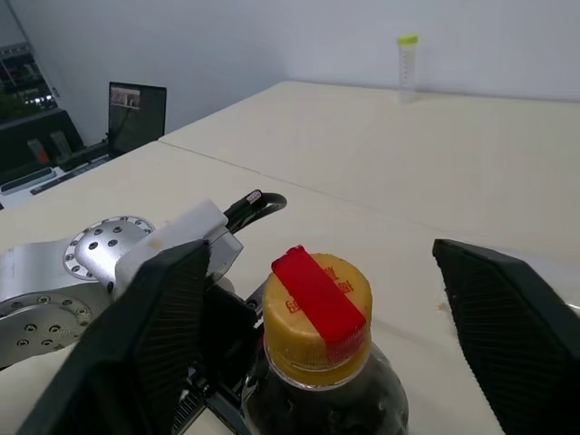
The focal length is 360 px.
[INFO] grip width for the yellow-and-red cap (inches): 1
